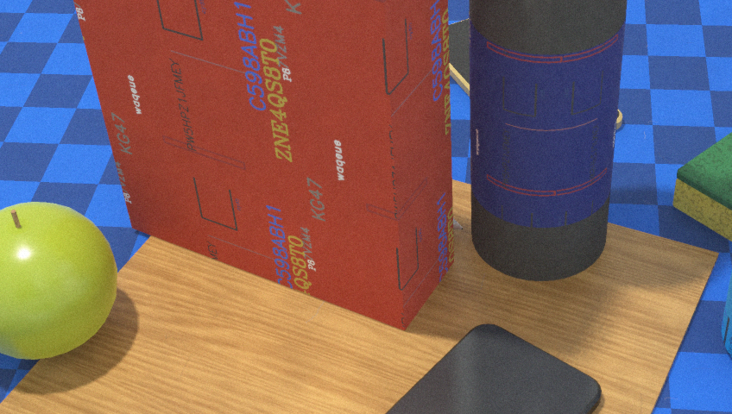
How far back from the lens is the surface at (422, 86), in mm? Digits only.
585
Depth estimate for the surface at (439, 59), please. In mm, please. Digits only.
593
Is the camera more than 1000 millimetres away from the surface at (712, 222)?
no
